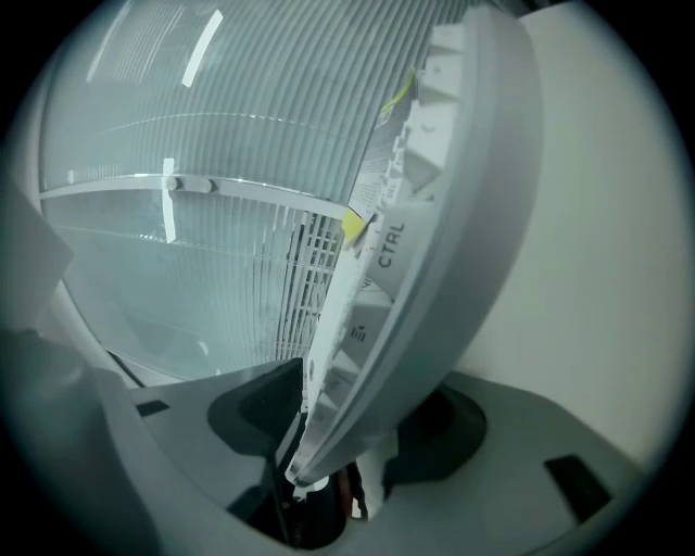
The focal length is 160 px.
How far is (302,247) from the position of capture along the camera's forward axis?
376 millimetres

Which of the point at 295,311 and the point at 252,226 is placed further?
the point at 295,311

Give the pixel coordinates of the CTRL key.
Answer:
(391, 244)

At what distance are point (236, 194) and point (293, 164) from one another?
0.439 feet

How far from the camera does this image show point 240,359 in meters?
0.532

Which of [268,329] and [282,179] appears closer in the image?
[282,179]

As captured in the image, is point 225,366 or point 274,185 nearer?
point 274,185

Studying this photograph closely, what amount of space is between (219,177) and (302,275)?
0.961 feet

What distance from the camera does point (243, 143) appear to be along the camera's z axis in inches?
9.48

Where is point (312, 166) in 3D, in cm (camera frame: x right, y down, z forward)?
(-7.3, -22.3, 29.2)

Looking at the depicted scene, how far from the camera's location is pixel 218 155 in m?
0.238

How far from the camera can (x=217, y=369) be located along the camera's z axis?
1.799 ft

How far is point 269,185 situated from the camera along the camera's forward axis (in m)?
0.289

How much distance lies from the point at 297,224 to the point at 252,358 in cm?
53.3

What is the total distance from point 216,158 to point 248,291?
329 millimetres

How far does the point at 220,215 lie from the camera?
0.299 meters

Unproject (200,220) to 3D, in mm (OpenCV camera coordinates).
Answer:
(-341, -128, 291)

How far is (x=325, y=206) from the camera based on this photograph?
0.327 meters
